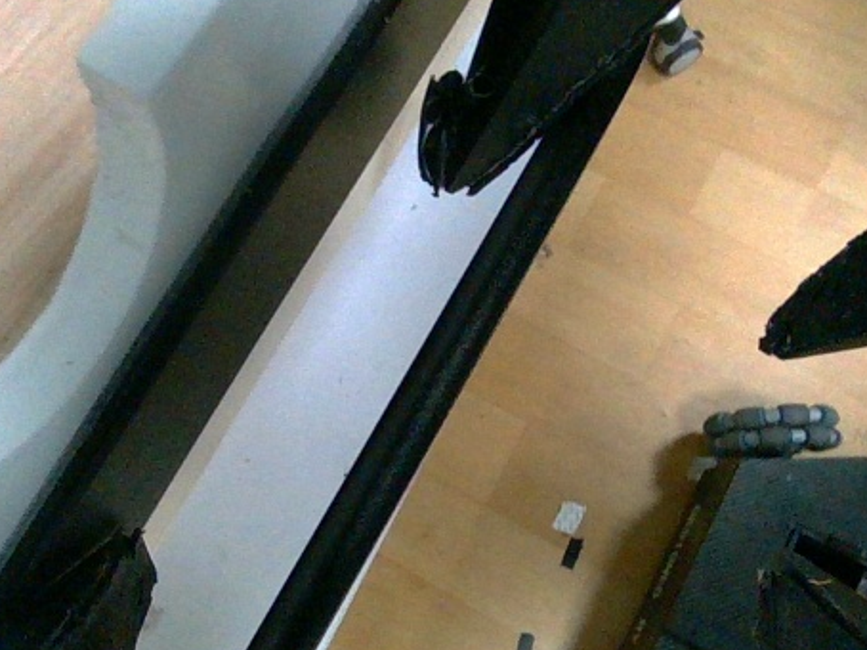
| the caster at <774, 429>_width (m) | 0.055 |
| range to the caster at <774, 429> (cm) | 83.5 |
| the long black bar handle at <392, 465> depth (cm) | 10.2 |
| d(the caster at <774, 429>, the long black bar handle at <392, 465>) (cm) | 85.6 |
